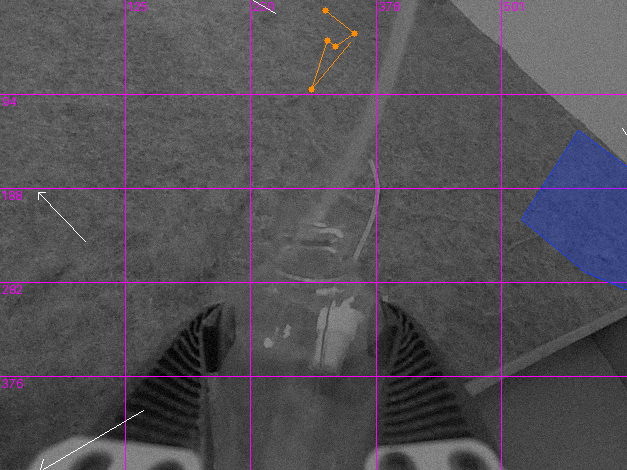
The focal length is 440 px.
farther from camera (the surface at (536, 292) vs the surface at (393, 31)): the surface at (393, 31)
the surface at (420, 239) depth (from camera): 30.2 cm
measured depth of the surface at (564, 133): 41.2 cm
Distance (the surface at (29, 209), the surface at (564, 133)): 43.0 cm
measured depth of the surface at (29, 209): 25.1 cm
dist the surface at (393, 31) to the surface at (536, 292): 28.0 cm
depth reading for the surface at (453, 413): 8.6 cm
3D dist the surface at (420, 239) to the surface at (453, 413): 22.2 cm
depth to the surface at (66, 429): 20.2 cm
